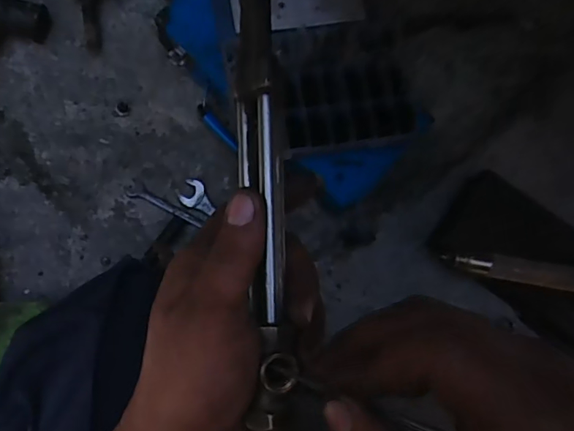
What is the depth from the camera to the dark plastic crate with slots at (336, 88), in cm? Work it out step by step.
Opposite edges: (274, 97), (408, 79)
Real size parallel to the image plane ≈ 14.5 cm
Apparent size = sqrt((408 - 274)^2 + (97 - 79)^2) = 135 px
Focal length ≈ 480 px
Distance from the camera = focal length * real size / apparent size = 480 * 14.5 / 135 = 51.6 cm
